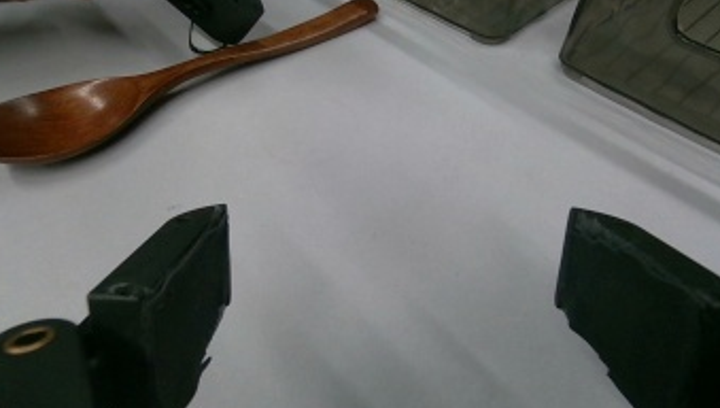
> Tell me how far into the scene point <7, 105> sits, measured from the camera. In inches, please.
6.9 inches.
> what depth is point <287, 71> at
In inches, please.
It's roughly 8.2 inches from the lens.
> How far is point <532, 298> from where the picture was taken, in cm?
I'd say 13.8 centimeters.
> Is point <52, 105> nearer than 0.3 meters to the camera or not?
Yes
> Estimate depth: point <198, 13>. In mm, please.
Maybe 195 millimeters.
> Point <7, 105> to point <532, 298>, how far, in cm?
Close to 20.3 centimeters.
